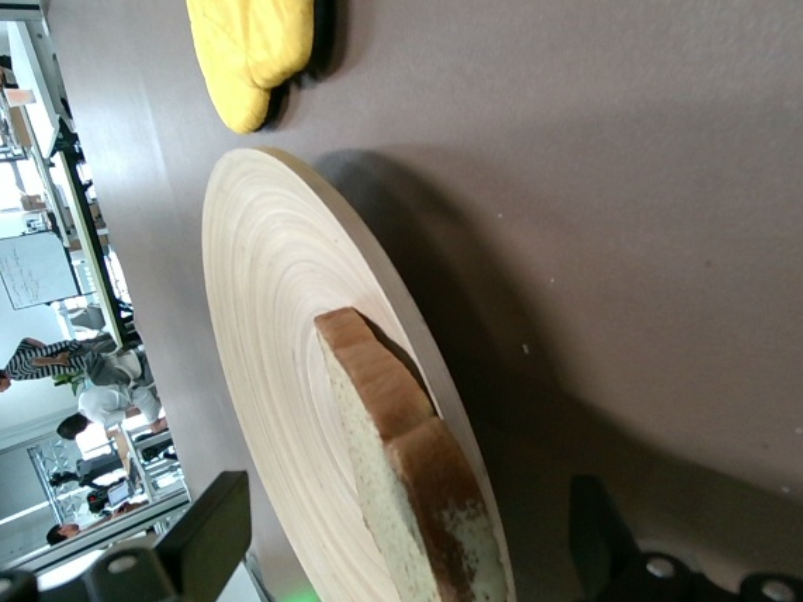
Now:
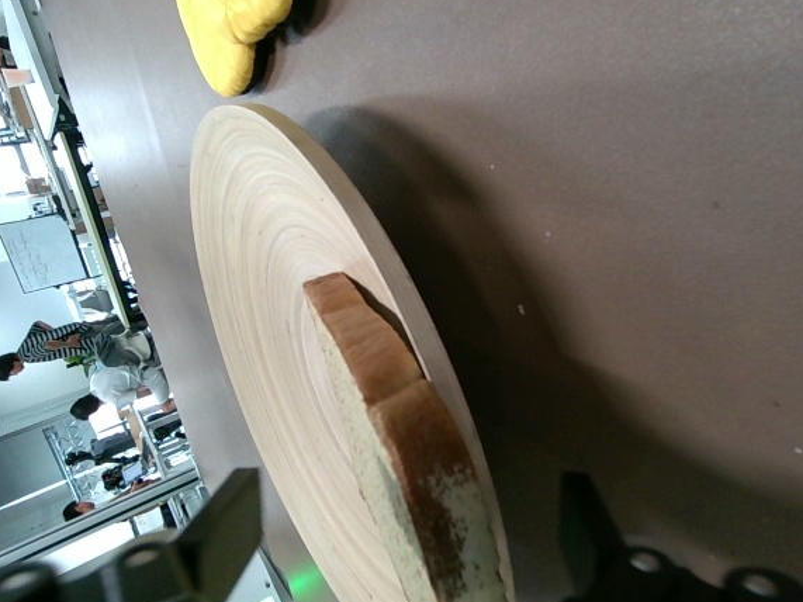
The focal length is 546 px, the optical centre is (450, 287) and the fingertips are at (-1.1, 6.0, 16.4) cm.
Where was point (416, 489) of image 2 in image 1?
[431, 523]
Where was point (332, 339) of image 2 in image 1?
[345, 375]
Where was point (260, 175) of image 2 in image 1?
[274, 212]
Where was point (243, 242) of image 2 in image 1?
[253, 273]
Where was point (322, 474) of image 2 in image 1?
[323, 501]
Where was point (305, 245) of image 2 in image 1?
[315, 279]
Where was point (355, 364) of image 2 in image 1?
[370, 402]
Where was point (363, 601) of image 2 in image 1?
out of view
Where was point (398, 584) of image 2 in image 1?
out of view
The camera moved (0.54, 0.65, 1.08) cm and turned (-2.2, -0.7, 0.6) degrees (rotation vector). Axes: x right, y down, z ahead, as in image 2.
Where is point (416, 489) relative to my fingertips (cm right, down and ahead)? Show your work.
In image 1: (431, 523)
Lens distortion: small
Without the rotation = (431, 523) rotated by (2.2, 0.7, -0.6) degrees = (440, 499)
Disparity in x = 440 - 416 = 24 px
Pixels from centre = 440 - 450 = -10 px
Depth = (focal length · move right - pixels from centre · move ahead) / disparity = (546 · 0.54 - (-10) · 1.08) / 24 = (294.84 - (-10.8)) / 24 = 305.64 / 24 = 12.7 cm
Right of the camera = (x - centre x) · depth / focal length = (416 - 450) · 12.7 / 546 = -0.8 cm
Down from the camera = (y - centre y) · depth / focal length = (489 - 287) · 12.7 / 546 = 4.7 cm
Offset = (right, down, depth) - fingertips = (-0.8, 4.7, 12.7) - (-1.1, 6.0, 16.4) = (0.3, -1.3, -3.7) cm
Would the fingertips close on that exact spot? maybe
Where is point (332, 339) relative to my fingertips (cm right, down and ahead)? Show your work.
In image 1: (345, 375)
Lens distortion: small
Without the rotation = (345, 375) rotated by (2.2, 0.7, -0.6) degrees = (353, 354)
Disparity in x = 353 - 332 = 21 px
Pixels from centre = 353 - 450 = -97 px
Depth = (focal length · move right - pixels from centre · move ahead) / disparity = (546 · 0.54 - (-97) · 1.08) / 21 = (294.84 - (-104.76)) / 21 = 399.6 / 21 = 19.0 cm
Right of the camera = (x - centre x) · depth / focal length = (332 - 450) · 19.0 / 546 = -4.1 cm
Down from the camera = (y - centre y) · depth / focal length = (339 - 287) · 19.0 / 546 = 1.8 cm
Offset = (right, down, depth) - fingertips = (-4.1, 1.8, 19.0) - (-1.1, 6.0, 16.4) = (-3.0, -4.2, 2.6) cm
Would the fingertips close on that exact spot? no
